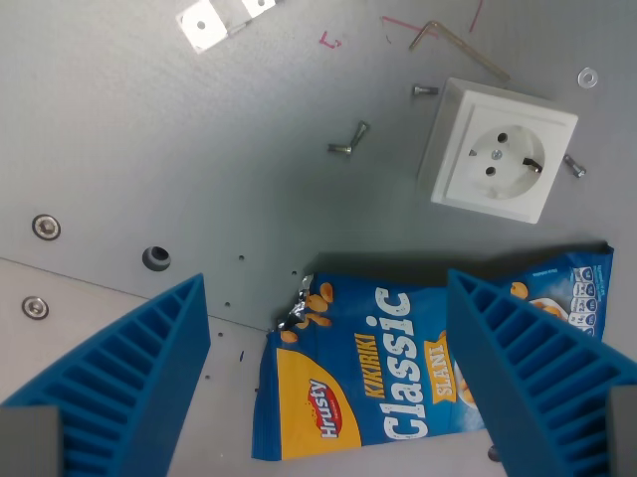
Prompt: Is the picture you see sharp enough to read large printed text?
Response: Yes, large text is readable.

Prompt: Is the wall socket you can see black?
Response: No, the socket is white.

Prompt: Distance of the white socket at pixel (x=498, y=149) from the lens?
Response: 302 millimeters

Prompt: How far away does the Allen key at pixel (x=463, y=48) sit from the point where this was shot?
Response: 305 millimeters

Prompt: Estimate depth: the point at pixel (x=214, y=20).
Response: 294 millimeters

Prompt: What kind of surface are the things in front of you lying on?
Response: A smooth grey, metal-looking surface.

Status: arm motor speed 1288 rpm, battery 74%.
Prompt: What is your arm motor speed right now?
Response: 1288 rpm.

